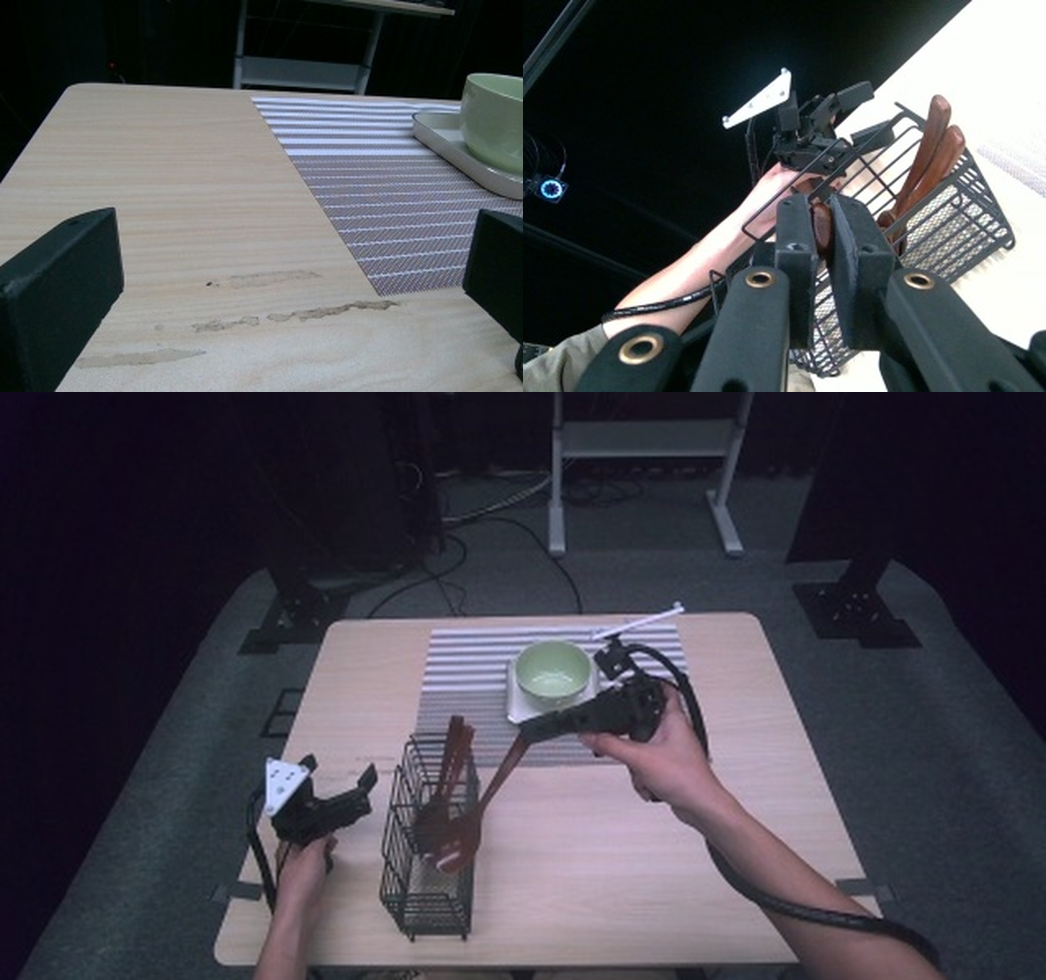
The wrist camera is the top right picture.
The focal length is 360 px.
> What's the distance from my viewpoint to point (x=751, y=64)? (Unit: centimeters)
approximately 108.3 cm
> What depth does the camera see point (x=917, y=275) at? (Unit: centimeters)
approximately 7.1 cm
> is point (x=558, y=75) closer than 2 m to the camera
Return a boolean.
true
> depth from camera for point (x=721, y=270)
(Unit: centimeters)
approximately 43.3 cm
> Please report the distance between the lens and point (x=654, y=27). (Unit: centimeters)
approximately 94.0 cm
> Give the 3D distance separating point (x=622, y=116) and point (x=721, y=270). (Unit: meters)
approximately 0.838 m
